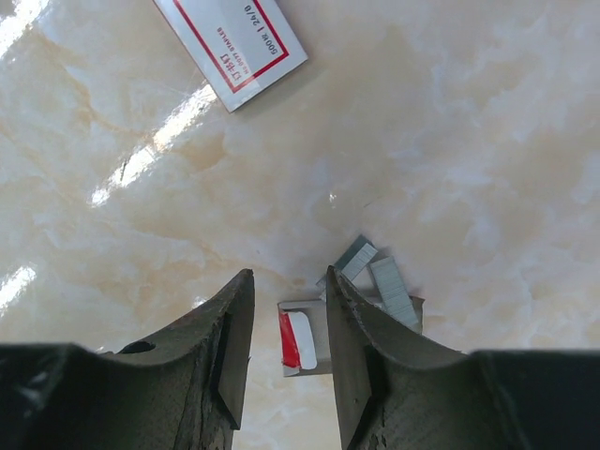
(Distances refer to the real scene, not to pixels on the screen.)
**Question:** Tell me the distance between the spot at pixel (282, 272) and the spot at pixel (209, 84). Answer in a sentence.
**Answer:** A string stretched from the spot at pixel (282, 272) to the spot at pixel (209, 84) would measure 9.3 cm.

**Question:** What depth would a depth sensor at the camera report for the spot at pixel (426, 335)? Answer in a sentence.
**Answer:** Measured from the camera, the spot at pixel (426, 335) is 20.1 cm away.

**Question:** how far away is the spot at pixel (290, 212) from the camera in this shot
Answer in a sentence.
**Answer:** The photo places the spot at pixel (290, 212) at a depth of 17.6 cm.

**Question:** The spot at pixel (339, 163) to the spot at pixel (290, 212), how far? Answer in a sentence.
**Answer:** As the crow flies, the spot at pixel (339, 163) to the spot at pixel (290, 212) is 3.3 cm.

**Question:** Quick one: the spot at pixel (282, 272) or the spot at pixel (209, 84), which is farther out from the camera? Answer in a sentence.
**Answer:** For the spot at pixel (209, 84) versus the spot at pixel (282, 272), the deeper object is the spot at pixel (282, 272).

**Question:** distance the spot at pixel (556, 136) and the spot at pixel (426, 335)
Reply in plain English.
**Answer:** Straight-line distance, the spot at pixel (556, 136) to the spot at pixel (426, 335): 11.8 cm.

